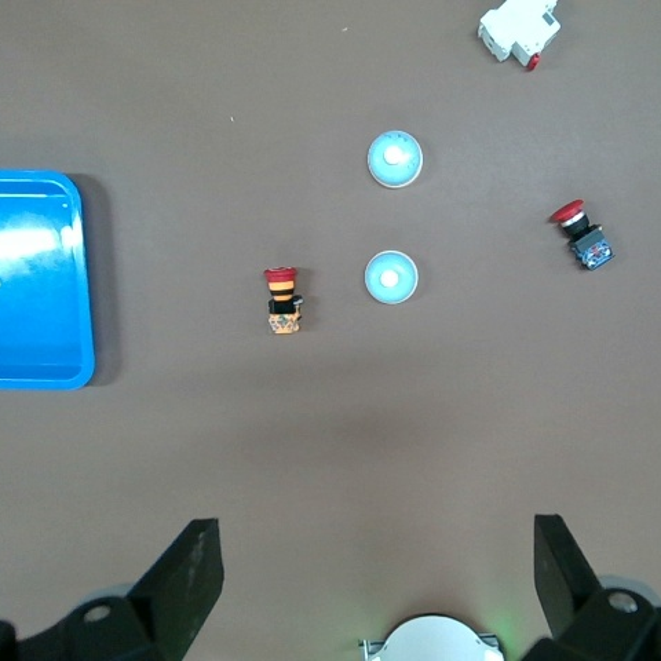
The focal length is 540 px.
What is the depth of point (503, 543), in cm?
70.1
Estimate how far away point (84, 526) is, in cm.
72.0
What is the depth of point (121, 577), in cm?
73.1
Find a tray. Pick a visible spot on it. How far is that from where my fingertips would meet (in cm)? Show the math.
Where the fingertips would meet: at (377, 526), depth ≈ 16.4 cm
Tray: at (30, 336), depth ≈ 67.6 cm
Ahead = object depth − fingertip depth = 67.6 − 16.4 = 51.2 cm
Right of the fingertips ≈ -47.8 cm
Down from the fingertips ≈ -5.5 cm
Straight-line distance = √(ahead² + right² + down²) = √(51.2² + (-47.8)² + (-5.5)²) = 70.3 cm
